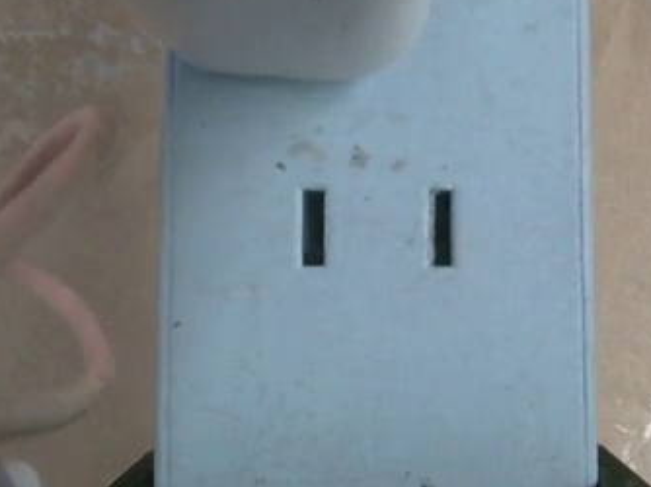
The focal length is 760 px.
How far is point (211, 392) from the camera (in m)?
0.075
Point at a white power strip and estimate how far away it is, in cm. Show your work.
Position in the image: (375, 447)
Edge pixels: (168, 222), (587, 222)
Apparent size = 587 - 168 = 419 px
True size ~ 4.2 cm
Distance from the camera = focal length * true size / apparent size = 760 * 4.2 / 419 = 7.6 cm
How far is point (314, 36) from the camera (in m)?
0.063
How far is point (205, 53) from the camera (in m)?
0.070
